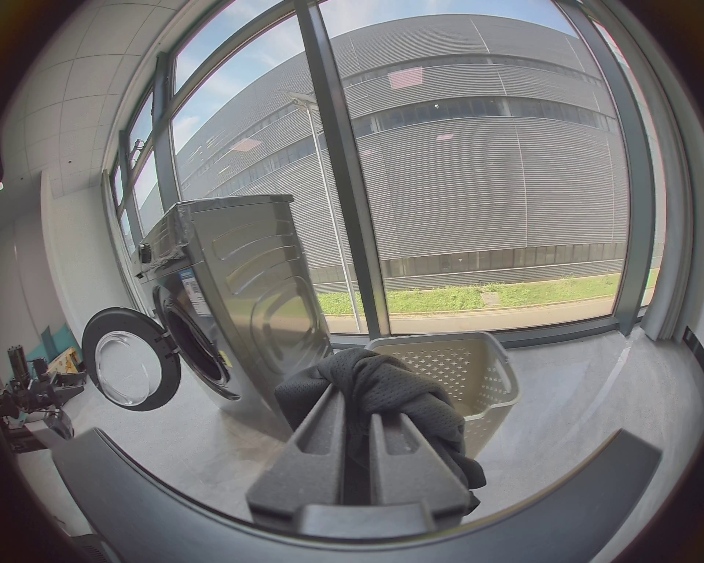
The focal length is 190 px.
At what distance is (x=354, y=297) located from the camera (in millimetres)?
1032

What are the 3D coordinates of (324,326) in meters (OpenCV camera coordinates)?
(-0.117, 0.186, 0.773)

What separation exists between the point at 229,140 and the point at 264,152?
13.23 inches

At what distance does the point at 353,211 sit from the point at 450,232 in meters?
0.421

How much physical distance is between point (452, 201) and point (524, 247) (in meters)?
0.390

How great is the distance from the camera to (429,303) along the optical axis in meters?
0.915

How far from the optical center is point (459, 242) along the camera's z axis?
2.468ft

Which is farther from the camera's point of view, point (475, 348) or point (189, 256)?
point (475, 348)

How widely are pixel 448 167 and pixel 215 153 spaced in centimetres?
136.5

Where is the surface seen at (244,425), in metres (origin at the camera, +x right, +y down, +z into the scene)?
(-0.502, 0.669, 0.678)

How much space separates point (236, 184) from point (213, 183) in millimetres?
260

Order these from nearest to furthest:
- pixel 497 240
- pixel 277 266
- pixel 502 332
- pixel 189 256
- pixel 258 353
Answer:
pixel 189 256, pixel 258 353, pixel 277 266, pixel 497 240, pixel 502 332

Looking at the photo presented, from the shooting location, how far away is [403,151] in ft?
2.198

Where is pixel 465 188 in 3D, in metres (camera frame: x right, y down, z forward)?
(0.454, -0.376, 0.657)

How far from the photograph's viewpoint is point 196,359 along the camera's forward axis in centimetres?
59.9

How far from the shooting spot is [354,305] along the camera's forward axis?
105.4 centimetres

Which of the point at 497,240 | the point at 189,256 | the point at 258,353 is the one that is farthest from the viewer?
the point at 497,240

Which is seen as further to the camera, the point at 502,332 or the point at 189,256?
the point at 502,332

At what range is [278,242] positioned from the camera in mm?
554

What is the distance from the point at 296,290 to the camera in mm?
617

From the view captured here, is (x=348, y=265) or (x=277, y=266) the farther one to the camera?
(x=348, y=265)

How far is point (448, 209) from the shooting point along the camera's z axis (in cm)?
71.4

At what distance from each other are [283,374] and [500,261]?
3.146 feet
